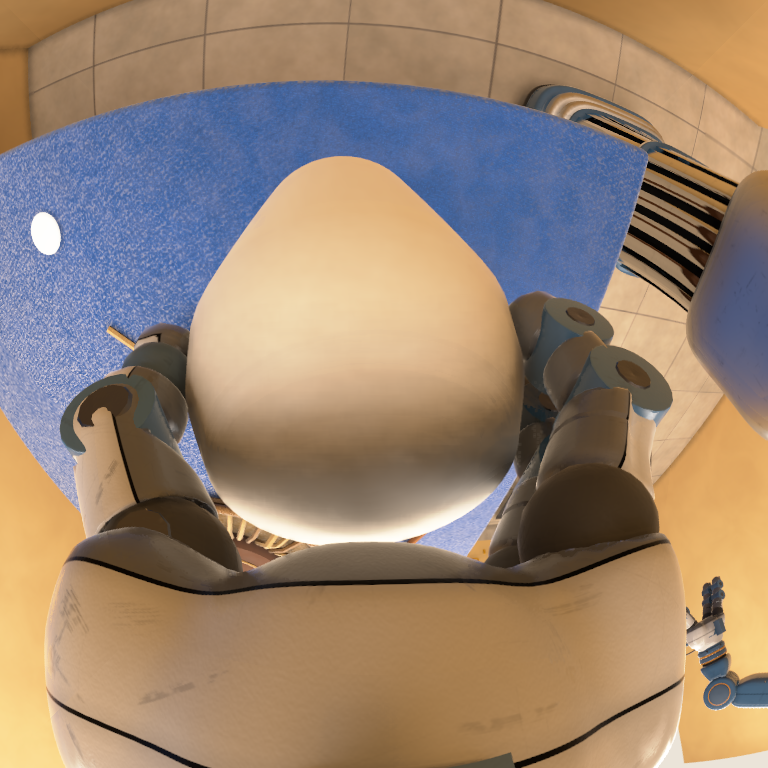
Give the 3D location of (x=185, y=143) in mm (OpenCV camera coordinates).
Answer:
(-230, -279, 323)

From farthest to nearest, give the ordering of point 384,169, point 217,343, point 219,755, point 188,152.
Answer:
point 188,152 > point 384,169 > point 217,343 > point 219,755

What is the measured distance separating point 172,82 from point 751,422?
1527 mm

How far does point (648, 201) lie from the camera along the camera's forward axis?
1.687 ft

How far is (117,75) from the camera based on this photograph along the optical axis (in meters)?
0.650

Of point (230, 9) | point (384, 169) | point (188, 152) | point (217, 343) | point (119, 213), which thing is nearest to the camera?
point (217, 343)

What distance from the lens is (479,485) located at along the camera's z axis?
0.315ft

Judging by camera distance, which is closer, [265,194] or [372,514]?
[372,514]

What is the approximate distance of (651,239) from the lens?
54.8cm

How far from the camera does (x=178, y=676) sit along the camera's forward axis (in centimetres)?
2.5

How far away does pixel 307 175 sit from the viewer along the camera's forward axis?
0.149 m

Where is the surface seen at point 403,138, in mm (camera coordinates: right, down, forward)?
(21, -269, 344)

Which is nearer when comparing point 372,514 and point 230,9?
point 372,514

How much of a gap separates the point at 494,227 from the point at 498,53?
839mm

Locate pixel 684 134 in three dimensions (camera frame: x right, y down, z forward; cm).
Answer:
(108.7, -90.3, 80.2)

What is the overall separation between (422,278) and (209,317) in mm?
50

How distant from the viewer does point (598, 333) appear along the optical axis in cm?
8.4

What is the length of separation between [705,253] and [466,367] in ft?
2.064

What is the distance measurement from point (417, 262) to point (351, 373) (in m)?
0.029

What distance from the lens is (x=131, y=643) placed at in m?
0.027

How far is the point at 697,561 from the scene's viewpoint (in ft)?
5.551

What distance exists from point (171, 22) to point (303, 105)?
3.190 feet

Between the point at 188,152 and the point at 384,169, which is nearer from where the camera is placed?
the point at 384,169
